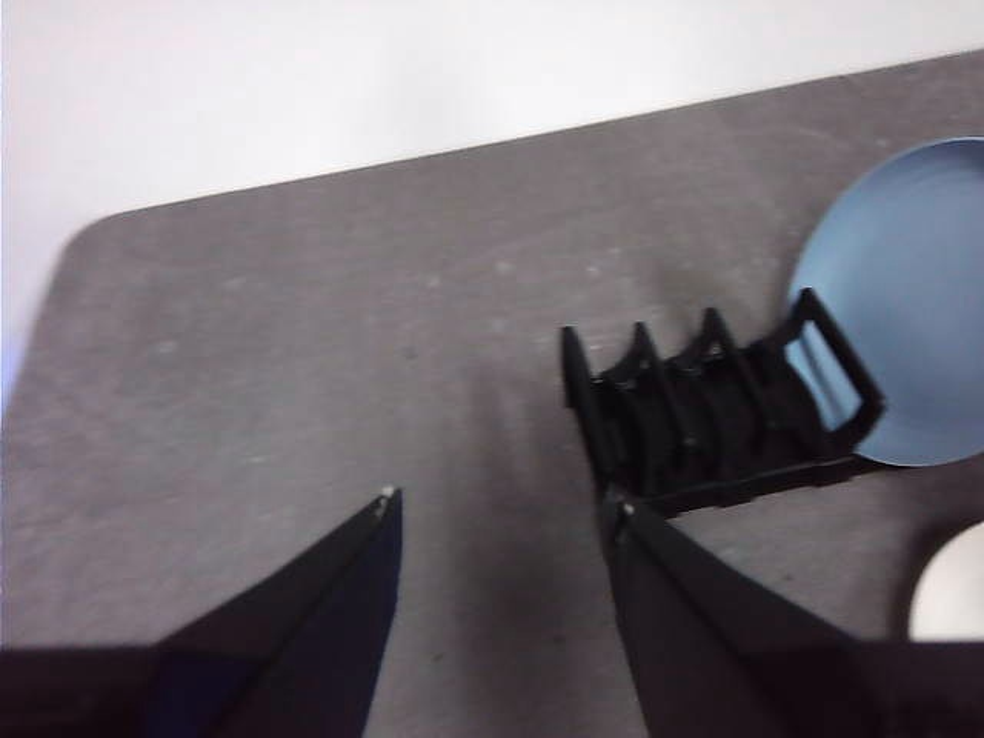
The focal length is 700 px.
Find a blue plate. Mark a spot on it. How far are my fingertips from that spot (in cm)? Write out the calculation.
Where the fingertips would meet: pixel (503, 511), depth ≈ 13.3 cm
Blue plate: pixel (894, 260), depth ≈ 48.3 cm
Ahead = object depth - fingertip depth = 48.3 - 13.3 = 35.0 cm
Right of the fingertips ≈ 26.9 cm
Down from the fingertips ≈ -10.2 cm
Distance = sqrt(ahead^2 + right^2 + down^2) = sqrt(35.0^2 + 26.9^2 + (-10.2)^2) = 45.3 cm
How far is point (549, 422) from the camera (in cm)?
53.4
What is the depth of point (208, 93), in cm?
69.2
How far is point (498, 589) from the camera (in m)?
0.453
